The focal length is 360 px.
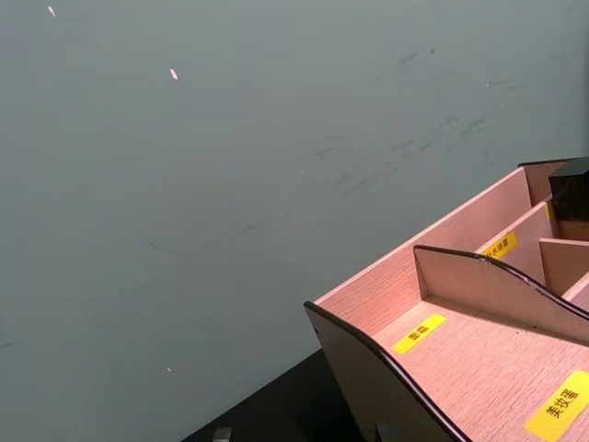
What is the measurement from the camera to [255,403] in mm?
405

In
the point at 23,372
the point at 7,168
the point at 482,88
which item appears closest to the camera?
the point at 7,168

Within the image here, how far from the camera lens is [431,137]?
0.470 meters

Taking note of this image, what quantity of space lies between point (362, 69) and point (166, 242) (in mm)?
294

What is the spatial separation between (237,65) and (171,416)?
0.395 meters

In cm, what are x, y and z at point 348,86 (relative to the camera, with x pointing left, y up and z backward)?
(-6.0, 14.9, -41.8)

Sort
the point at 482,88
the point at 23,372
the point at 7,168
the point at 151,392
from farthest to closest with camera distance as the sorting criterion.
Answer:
the point at 482,88, the point at 151,392, the point at 23,372, the point at 7,168

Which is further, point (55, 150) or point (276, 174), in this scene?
point (276, 174)

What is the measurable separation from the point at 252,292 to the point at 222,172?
0.142m

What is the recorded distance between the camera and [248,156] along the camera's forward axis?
0.392 metres

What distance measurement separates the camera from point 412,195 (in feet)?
1.557

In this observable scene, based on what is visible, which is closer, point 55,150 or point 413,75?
point 55,150

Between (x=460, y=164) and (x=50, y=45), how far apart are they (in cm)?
48.1

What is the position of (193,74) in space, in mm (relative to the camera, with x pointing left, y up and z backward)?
(102, 141, -359)

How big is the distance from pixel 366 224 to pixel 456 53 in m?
0.249

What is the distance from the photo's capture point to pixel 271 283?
42.6cm

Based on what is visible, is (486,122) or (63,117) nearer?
(63,117)

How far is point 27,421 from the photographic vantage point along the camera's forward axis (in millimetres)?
360

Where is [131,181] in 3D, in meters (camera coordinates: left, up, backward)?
(0.163, 0.033, -0.356)

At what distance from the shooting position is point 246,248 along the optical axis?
40.8 centimetres

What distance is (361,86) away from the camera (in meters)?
0.424

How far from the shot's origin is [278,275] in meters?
0.428

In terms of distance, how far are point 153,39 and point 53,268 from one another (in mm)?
239
